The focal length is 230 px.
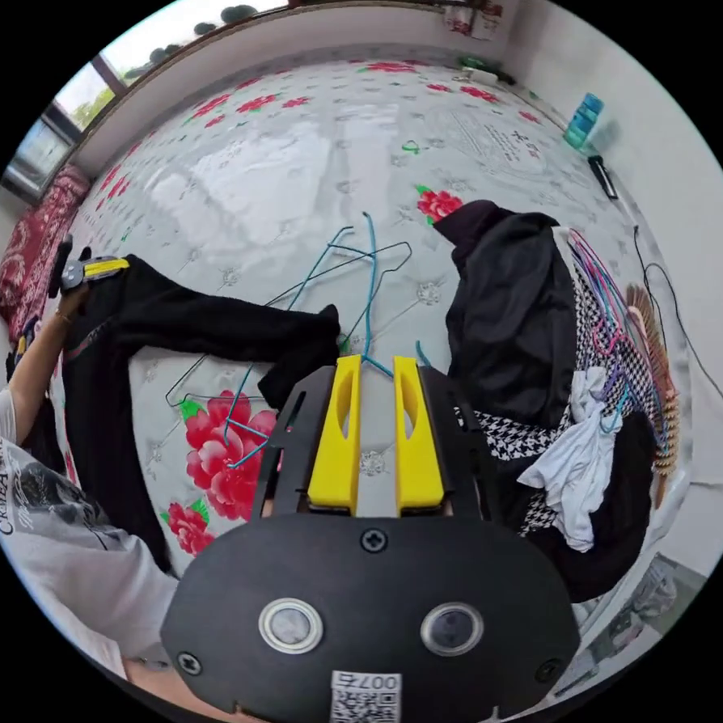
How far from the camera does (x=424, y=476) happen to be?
64mm

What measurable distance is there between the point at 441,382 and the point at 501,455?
16.0cm

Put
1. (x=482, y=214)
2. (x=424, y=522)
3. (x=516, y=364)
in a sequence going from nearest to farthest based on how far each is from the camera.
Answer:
(x=424, y=522)
(x=516, y=364)
(x=482, y=214)

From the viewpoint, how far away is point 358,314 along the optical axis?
264mm

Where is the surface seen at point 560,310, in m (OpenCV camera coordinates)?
(0.212, -0.055, 0.184)

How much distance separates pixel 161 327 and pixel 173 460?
0.204 meters

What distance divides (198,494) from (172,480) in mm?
58

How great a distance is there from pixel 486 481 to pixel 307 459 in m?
0.059

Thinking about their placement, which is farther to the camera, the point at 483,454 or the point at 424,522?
the point at 483,454

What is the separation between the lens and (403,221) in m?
0.278

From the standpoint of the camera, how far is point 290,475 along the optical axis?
0.065 m

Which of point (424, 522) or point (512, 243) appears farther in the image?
point (512, 243)

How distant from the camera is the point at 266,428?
0.255 meters

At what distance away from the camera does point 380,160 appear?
0.966 feet

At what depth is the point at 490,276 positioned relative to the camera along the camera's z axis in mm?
212

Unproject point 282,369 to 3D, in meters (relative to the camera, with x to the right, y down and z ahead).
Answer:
(-0.090, 0.009, 0.252)

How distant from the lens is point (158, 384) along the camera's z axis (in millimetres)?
272

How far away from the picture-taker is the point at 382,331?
0.260 meters

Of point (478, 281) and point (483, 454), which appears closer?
point (483, 454)

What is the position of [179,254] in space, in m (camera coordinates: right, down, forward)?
(-0.319, -0.189, 0.297)

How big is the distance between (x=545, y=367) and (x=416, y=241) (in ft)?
0.710

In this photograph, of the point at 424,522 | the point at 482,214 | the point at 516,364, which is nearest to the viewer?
the point at 424,522

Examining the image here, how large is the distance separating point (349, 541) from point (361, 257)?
0.288 metres
